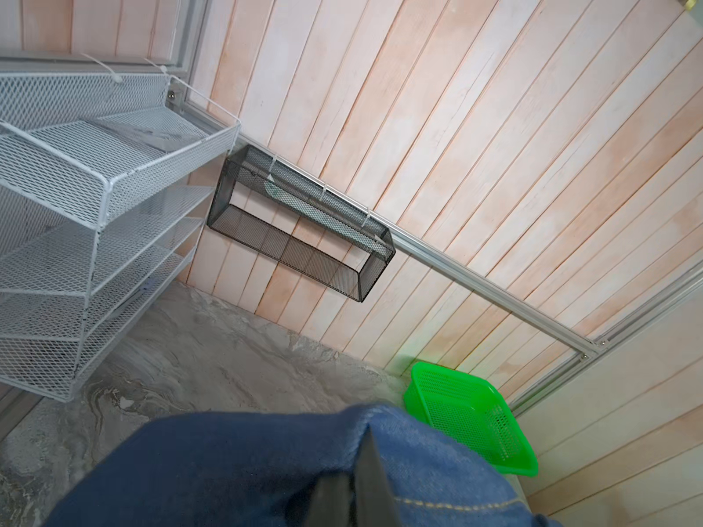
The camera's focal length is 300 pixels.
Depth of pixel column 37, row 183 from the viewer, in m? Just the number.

0.231

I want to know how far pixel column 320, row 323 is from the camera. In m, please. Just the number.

0.831

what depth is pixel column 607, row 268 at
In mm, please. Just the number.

760

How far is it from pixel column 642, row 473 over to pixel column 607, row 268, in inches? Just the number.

18.1

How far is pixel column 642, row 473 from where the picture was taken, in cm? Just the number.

69.0

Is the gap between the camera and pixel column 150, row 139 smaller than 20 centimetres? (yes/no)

no

